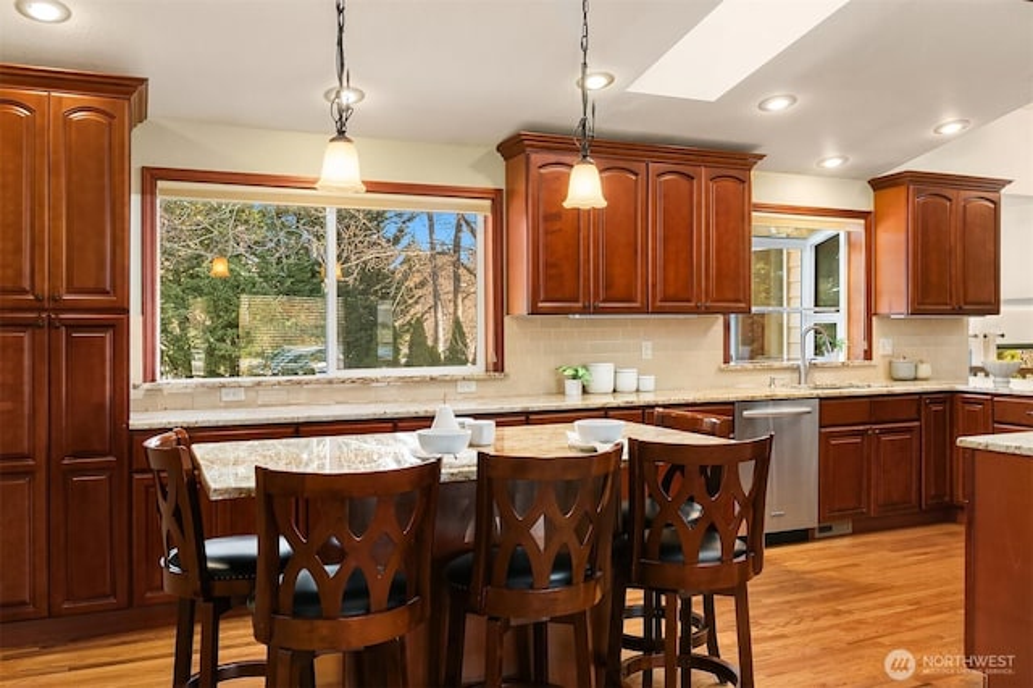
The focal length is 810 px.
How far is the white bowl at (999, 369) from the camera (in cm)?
548.0
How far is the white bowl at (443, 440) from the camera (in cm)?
246.1
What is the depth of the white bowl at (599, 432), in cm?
271.3
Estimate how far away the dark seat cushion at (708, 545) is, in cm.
247.1
